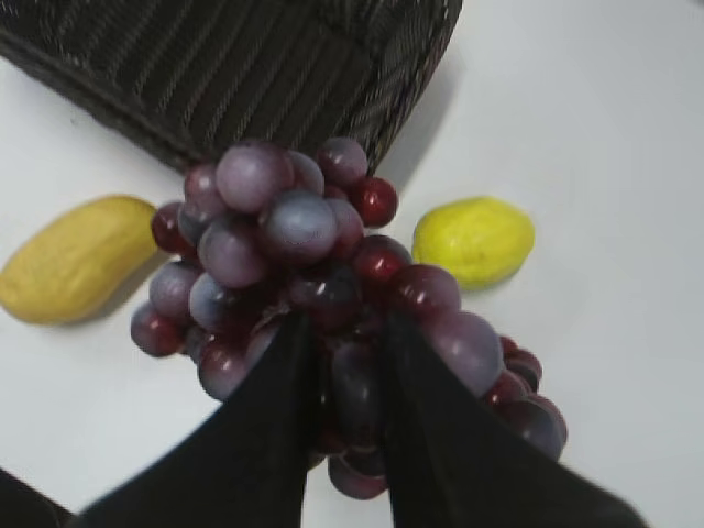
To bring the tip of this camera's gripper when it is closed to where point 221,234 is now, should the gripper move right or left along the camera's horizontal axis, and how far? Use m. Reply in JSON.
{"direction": "left", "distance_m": 0.029}

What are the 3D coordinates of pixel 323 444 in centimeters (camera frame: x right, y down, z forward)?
(-0.6, 4.2, 11.3)

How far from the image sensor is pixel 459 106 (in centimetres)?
43.7

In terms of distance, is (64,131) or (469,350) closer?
(469,350)

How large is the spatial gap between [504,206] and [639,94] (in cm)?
16.1

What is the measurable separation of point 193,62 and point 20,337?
9.78 inches

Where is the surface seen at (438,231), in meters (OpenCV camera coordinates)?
(0.061, -0.009, 0.389)

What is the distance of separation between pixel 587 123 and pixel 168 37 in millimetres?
342

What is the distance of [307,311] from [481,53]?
1.253 ft

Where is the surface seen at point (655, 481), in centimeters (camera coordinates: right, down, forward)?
(22.4, 17.7, 40.5)

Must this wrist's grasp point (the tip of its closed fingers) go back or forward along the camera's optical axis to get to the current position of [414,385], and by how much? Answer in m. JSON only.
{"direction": "back", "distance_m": 0.034}

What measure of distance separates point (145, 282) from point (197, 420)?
112 mm

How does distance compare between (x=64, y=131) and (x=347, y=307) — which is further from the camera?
(x=64, y=131)

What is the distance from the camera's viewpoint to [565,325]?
16.43 inches

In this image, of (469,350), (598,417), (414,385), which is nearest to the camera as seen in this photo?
(414,385)

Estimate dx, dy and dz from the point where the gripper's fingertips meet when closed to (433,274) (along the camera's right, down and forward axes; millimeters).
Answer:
(20, -18, 5)

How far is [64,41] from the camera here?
41.3 centimetres

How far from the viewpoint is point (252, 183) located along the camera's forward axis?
12.1cm

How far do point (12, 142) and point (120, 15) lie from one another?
0.431ft

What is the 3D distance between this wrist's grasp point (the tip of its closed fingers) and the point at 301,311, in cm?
1.5

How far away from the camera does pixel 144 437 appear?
15.72 inches

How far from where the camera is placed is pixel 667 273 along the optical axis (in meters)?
0.425

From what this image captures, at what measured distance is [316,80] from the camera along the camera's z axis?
1.427 ft

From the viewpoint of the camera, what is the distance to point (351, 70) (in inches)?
17.20

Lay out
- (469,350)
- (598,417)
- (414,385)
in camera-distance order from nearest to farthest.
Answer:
(414,385) < (469,350) < (598,417)

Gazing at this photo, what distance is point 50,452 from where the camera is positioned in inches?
15.69

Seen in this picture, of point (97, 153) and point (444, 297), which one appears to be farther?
point (97, 153)
